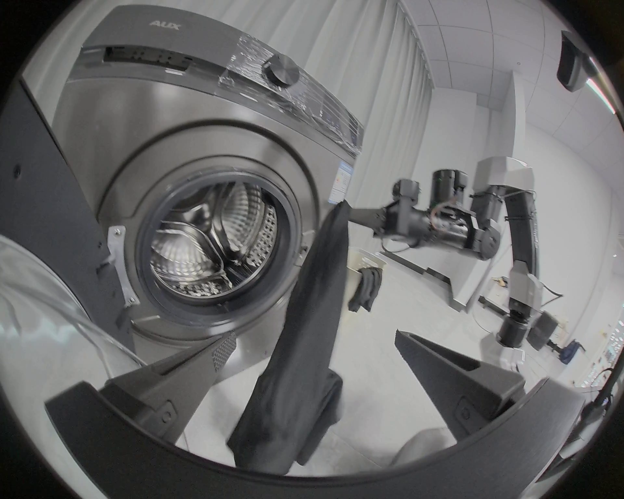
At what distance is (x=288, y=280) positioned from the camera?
0.480 m

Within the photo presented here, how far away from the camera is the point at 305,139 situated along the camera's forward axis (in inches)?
12.08

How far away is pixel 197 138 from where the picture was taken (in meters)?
0.183

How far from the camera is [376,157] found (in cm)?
125.4

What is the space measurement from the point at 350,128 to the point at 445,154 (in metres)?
2.382

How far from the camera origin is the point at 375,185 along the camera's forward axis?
4.705ft

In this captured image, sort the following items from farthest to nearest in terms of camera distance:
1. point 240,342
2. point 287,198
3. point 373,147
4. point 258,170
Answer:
point 373,147 > point 240,342 > point 287,198 > point 258,170

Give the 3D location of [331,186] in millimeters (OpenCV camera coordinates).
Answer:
(55, -167, 434)

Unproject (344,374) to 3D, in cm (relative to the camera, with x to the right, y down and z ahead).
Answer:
(14.2, 53.0, 61.3)

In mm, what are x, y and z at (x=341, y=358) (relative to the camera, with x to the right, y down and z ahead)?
(140, 503, 689)

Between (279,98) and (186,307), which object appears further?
(186,307)

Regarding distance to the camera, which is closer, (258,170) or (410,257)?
(258,170)

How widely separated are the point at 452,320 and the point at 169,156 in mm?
2041

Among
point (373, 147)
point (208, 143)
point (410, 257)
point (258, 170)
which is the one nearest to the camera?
point (208, 143)

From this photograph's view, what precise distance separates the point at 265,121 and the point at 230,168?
0.097 metres

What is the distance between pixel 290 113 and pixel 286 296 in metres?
0.460

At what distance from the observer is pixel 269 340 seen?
541 mm

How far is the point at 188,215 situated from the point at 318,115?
47.0cm

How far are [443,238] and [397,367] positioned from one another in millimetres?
803

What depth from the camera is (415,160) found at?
1.907m

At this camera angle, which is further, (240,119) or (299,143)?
(299,143)

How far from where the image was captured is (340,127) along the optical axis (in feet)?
1.152

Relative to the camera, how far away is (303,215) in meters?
0.419
